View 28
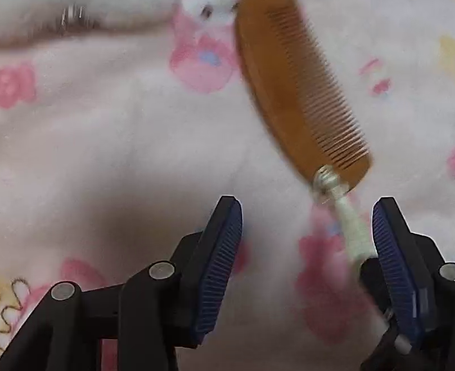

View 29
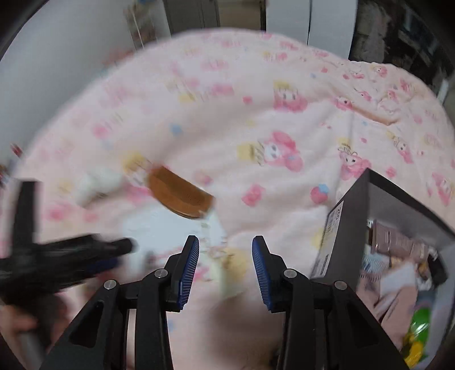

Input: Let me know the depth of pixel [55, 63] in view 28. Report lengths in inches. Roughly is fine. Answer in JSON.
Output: {"result_in": 5}
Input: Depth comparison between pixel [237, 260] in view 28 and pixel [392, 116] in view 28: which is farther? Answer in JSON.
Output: {"result": "pixel [392, 116] in view 28"}
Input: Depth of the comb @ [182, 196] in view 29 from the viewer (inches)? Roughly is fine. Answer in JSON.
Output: {"result_in": 10}
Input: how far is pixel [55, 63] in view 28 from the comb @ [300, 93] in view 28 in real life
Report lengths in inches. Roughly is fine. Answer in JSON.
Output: {"result_in": 5}
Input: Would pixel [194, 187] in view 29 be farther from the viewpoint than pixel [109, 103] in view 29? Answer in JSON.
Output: {"result": false}
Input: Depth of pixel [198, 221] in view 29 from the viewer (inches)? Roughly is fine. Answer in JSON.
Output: {"result_in": 9}
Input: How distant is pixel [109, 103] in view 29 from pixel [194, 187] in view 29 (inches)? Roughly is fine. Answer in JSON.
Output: {"result_in": 17}
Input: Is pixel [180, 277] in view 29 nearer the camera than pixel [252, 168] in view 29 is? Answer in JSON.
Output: {"result": true}
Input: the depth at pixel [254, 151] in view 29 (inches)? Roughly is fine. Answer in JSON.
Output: {"result_in": 10}
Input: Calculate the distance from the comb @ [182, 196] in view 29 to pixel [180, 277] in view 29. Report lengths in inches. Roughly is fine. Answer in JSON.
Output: {"result_in": 7}
